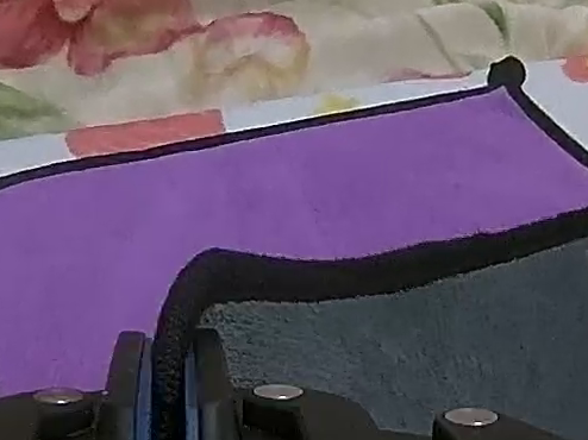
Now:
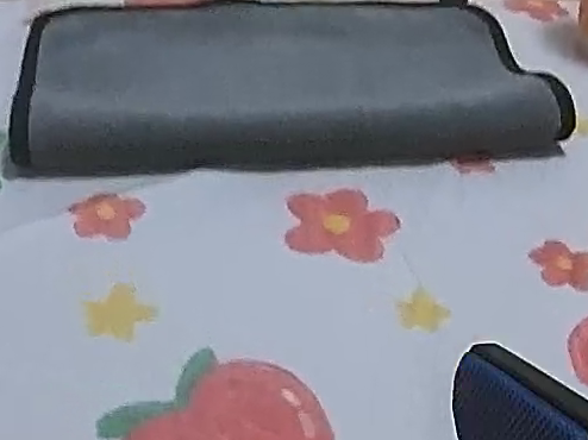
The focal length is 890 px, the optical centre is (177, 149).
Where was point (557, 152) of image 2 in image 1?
out of view
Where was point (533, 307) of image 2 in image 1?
out of view
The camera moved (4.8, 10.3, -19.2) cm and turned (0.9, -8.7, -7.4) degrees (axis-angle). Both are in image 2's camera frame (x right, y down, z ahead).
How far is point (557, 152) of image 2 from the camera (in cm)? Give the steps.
In image 1: out of view, so can't triangulate
Depth ≈ 45.9 cm
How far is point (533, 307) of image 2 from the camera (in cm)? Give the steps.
In image 1: out of view, so can't triangulate
Depth ≈ 35.5 cm
